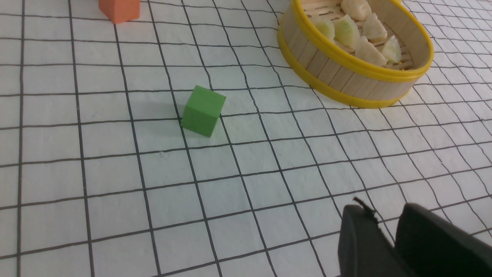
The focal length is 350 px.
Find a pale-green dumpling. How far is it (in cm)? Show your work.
Position in the image: (347, 35)
Endpoints: (339, 19), (354, 48)
Apparent span = √((354 − 339)² + (48 − 19)²) = 33 px
True span ≈ 4.6 cm
Distance = focal length × true span / apparent span = 350 × 4.6 / 33 = 48.8 cm
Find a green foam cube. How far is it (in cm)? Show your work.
Position in the image: (205, 101)
Endpoints: (194, 131), (210, 90)
Apparent span = √((210 − 194)² + (131 − 90)²) = 44 px
True span ≈ 4.8 cm
Distance = focal length × true span / apparent span = 350 × 4.8 / 44 = 38.2 cm
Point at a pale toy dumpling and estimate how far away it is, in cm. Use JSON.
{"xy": [374, 32], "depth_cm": 51.2}
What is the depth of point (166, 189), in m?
0.330
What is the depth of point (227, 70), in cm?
46.1
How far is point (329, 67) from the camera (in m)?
0.444
